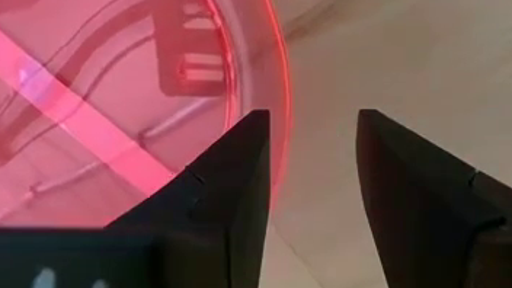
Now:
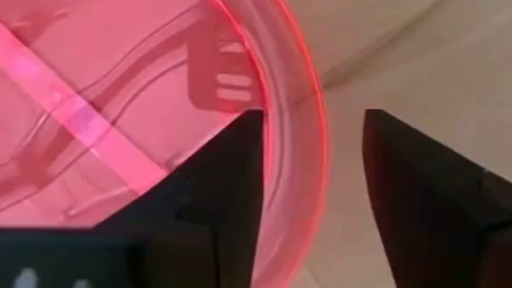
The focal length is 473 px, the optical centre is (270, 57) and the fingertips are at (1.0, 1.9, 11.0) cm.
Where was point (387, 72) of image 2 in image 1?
[351, 20]
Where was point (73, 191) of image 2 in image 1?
[40, 166]
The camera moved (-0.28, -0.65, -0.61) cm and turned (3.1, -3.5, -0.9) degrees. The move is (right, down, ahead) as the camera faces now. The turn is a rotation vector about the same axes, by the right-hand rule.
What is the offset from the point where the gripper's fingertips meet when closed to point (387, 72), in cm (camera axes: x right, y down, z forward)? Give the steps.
In image 1: (351, 20)
Lens distortion: small
Corrected for the turn = (351, 20) rotated by (-3.1, 3.5, 0.9) degrees = (381, 47)
Disparity in y = 47 - 72 = -25 px
Pixels from centre = 47 - 57 = -10 px
Depth = (focal length · move down - pixels from centre · move ahead) / disparity = (473 · (-0.65) - (-10) · (-0.61)) / (-25) = (-307.45 - 6.1) / (-25) = -313.55 / (-25) = 12.5 cm
Right of the camera = (x - centre x) · depth / focal length = (387 - 270) · 12.5 / 473 = 3.1 cm
Down from the camera = (y - centre y) · depth / focal length = (72 - 57) · 12.5 / 473 = 0.4 cm
From the fingertips = (right, down, depth) - fingertips = (3.1, 0.4, 12.5) - (1.0, 1.9, 11.0) = (2.1, -1.5, 1.5) cm
Would the fingertips close on that exact spot? no
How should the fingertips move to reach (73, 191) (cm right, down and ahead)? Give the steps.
In image 1: (40, 166)
Lens distortion: small
Corrected for the turn = (40, 166) rotated by (-3.1, 3.5, 0.9) degrees = (70, 187)
Disparity in y = 187 - 191 = -4 px, too small to triangulate
Depth ≈ 15.5 cm
Right of the camera = (x - centre x) · depth / focal length = (73 - 270) · 15.5 / 473 = -6.5 cm
Down from the camera = (y - centre y) · depth / focal length = (191 - 57) · 15.5 / 473 = 4.4 cm
From the fingertips = (right, down, depth) - fingertips = (-6.5, 4.4, 15.5) - (1.0, 1.9, 11.0) = (-7.5, 2.5, 4.5) cm
Would the fingertips close on that exact spot? no
